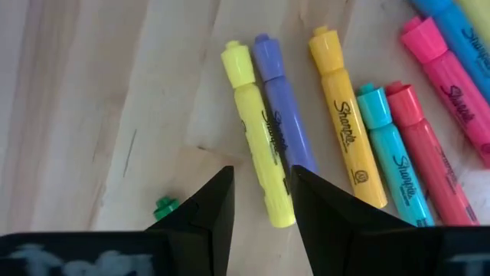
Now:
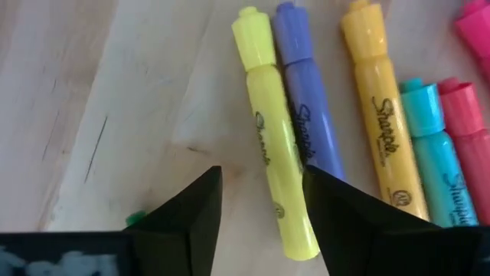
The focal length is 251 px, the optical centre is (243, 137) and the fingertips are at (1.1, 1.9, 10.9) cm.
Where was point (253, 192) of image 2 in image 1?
[246, 178]
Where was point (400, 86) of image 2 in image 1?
[356, 90]
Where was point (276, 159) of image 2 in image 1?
[259, 153]
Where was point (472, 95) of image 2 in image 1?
[412, 94]
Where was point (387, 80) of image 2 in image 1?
[345, 87]
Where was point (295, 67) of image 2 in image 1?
[271, 83]
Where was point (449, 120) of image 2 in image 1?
[395, 115]
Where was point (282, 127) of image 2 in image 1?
[262, 129]
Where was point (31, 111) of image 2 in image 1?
[81, 127]
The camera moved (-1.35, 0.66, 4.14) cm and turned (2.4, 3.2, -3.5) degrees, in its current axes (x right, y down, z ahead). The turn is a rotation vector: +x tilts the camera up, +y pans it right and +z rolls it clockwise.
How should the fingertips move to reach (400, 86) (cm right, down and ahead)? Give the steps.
Same point in image 1: (356, 90)
Lens distortion: small
Without the rotation = (356, 90) rotated by (-2.4, -3.2, 3.5) degrees = (341, 108)
Disparity in x = 341 - 400 = -59 px
Pixels from centre = 341 - 243 = 98 px
Depth = (focal length * move right - pixels from centre * move ahead) / disparity = (251 * (-1.35) - 98 * 4.14) / (-59) = (-338.85 - 405.72) / (-59) = -744.57 / (-59) = 12.6 cm
Right of the camera = (x - centre x) * depth / focal length = (400 - 243) * 12.6 / 251 = 7.9 cm
Down from the camera = (y - centre y) * depth / focal length = (86 - 137) * 12.6 / 251 = -2.6 cm
Offset = (right, down, depth) - fingertips = (7.9, -2.6, 12.6) - (1.1, 1.9, 10.9) = (6.8, -4.5, 1.7) cm
Would closing now pinch that exact spot? no
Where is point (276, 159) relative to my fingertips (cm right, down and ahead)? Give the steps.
Same point in image 1: (259, 153)
Lens distortion: small
Without the rotation = (259, 153) rotated by (-2.4, -3.2, 3.5) degrees = (244, 164)
Disparity in x = 244 - 276 = -32 px
Pixels from centre = 244 - 243 = 1 px
Depth = (focal length * move right - pixels from centre * move ahead) / disparity = (251 * (-1.35) - 1 * 4.14) / (-32) = (-338.85 - 4.14) / (-32) = -342.99 / (-32) = 10.7 cm
Right of the camera = (x - centre x) * depth / focal length = (276 - 243) * 10.7 / 251 = 1.4 cm
Down from the camera = (y - centre y) * depth / focal length = (159 - 137) * 10.7 / 251 = 0.9 cm
Offset = (right, down, depth) - fingertips = (1.4, 0.9, 10.7) - (1.1, 1.9, 10.9) = (0.3, -1.0, -0.2) cm
Would closing now pinch that exact spot? yes
